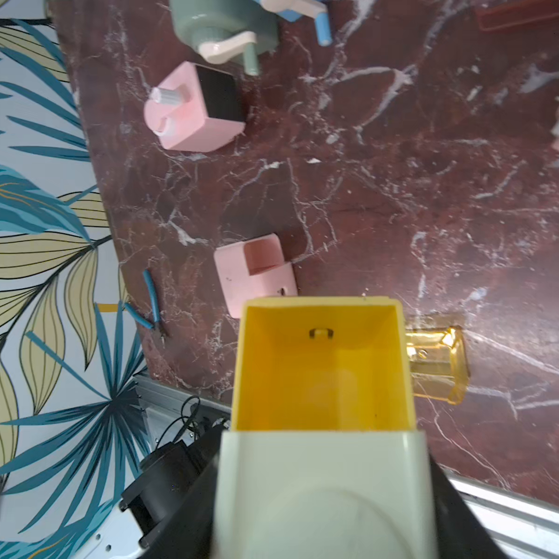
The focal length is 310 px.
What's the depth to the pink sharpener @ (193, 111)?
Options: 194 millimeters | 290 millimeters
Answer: 290 millimeters
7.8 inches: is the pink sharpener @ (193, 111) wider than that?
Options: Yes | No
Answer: No
